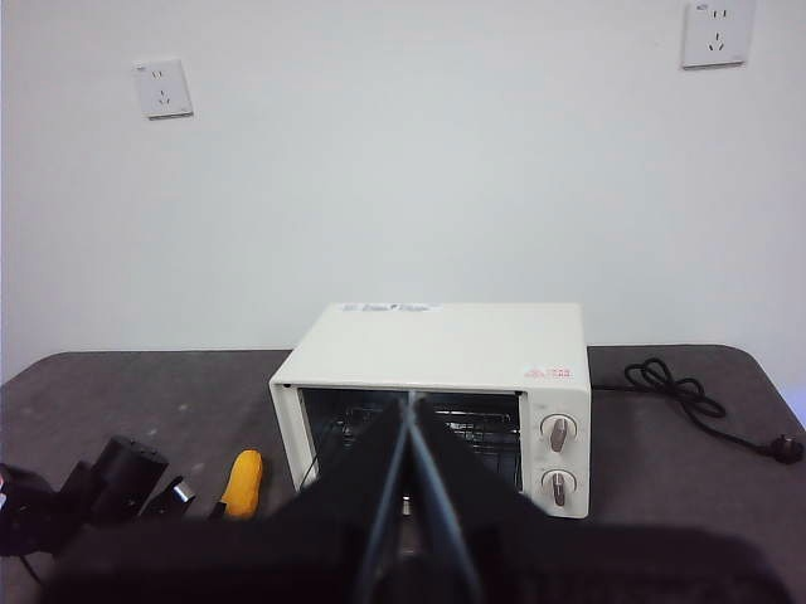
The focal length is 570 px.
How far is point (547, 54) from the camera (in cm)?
85.6
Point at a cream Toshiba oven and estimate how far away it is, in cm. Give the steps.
Location: (499, 370)
Endpoints: (276, 410), (590, 410)
Apparent span = 590 - 276 = 314 px
Actual span ≈ 35.3 cm
Depth = focal length * actual span / apparent span = 570 * 35.3 / 314 = 64.1 cm
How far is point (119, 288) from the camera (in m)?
1.135
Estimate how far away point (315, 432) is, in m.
0.680
